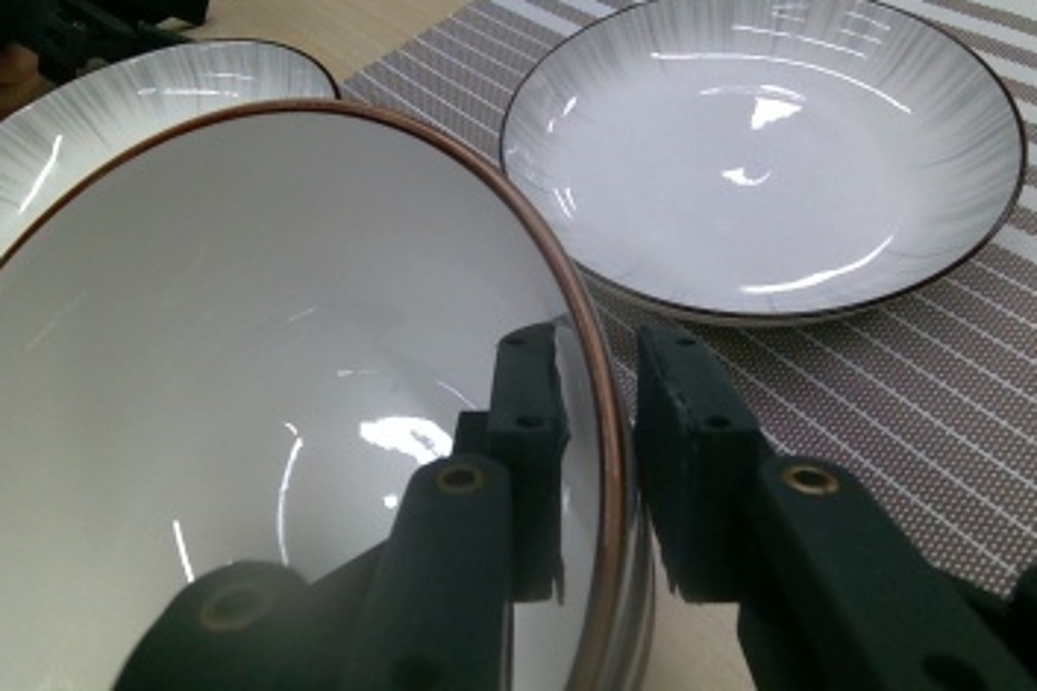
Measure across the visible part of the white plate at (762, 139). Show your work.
Actual span ≈ 17.4 cm
Edge pixels: (503, 155), (1023, 155)
Apparent span = 1023 - 503 = 520 px
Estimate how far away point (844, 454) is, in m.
0.190
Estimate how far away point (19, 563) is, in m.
0.145
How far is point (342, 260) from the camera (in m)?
0.169
